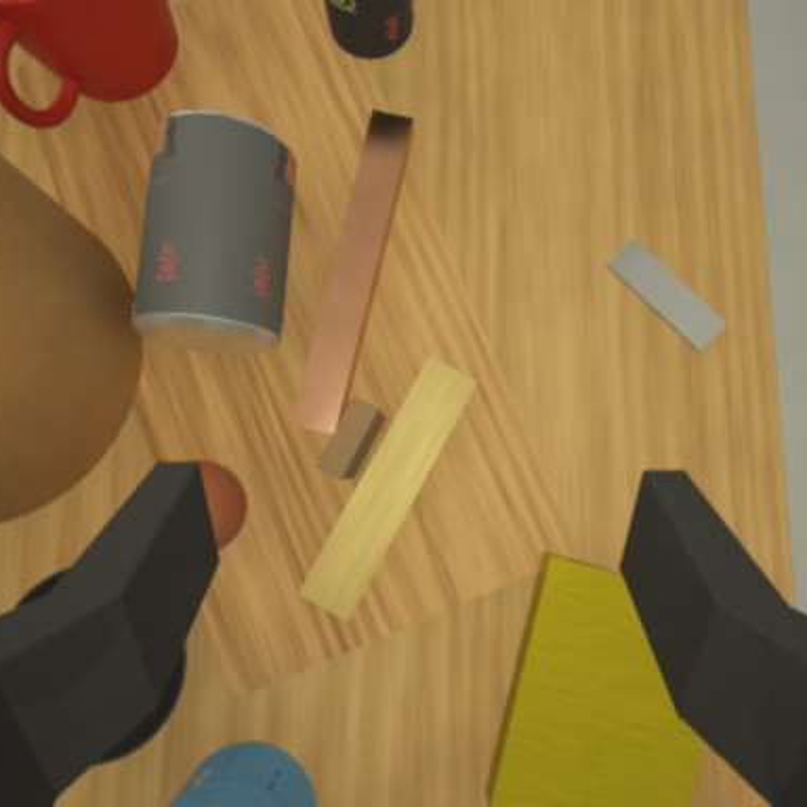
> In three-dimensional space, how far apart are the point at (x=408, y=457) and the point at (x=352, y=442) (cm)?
5.1 cm
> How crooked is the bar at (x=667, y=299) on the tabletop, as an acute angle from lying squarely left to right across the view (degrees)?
45 degrees
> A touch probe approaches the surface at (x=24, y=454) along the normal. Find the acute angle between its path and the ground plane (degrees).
3 degrees
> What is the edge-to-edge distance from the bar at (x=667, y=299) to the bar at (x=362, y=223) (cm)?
13.1 cm
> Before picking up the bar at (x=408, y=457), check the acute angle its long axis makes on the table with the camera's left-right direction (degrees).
61 degrees
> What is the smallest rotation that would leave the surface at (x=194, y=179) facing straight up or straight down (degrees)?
1 degree
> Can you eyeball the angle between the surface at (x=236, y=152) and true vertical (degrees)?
63 degrees
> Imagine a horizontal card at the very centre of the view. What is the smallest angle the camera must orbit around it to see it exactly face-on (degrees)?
7 degrees
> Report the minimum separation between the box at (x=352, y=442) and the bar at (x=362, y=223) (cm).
0.5 cm
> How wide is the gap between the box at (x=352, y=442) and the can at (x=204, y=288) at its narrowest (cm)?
5.3 cm
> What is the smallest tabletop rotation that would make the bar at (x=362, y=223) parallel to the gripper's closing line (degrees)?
78 degrees
